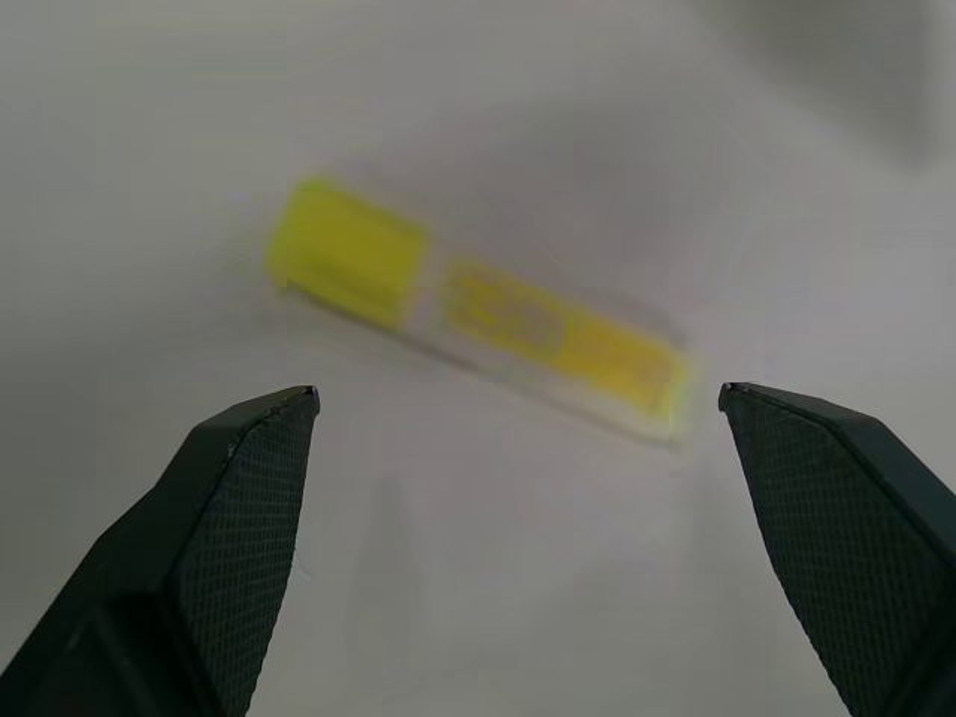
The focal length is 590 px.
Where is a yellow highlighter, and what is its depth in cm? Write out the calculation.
Position in the image: (369, 262)
Endpoints: (280, 222), (684, 402)
Size in the image = √((684 - 280)² + (402 - 222)²) = 442 px
True size ≈ 11.7 cm
Distance from the camera = focal length × true size / size in the image = 590 × 11.7 / 442 = 15.6 cm
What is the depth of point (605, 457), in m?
0.155
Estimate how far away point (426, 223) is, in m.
0.156
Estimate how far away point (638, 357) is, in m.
0.163
